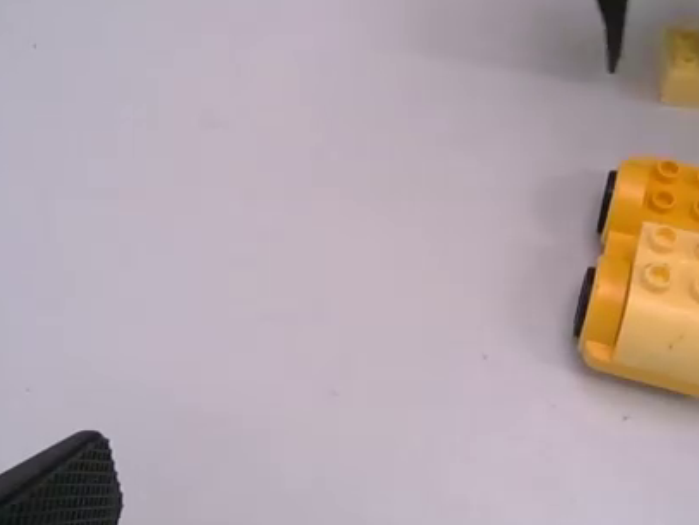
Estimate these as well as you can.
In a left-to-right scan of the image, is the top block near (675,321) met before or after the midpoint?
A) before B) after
B)
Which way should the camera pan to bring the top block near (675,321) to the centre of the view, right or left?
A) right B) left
A)
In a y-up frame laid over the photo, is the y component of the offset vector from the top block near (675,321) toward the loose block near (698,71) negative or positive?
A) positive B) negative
A)
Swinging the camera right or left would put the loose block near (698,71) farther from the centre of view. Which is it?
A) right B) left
B)
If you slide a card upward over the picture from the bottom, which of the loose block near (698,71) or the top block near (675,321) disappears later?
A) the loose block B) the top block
A)
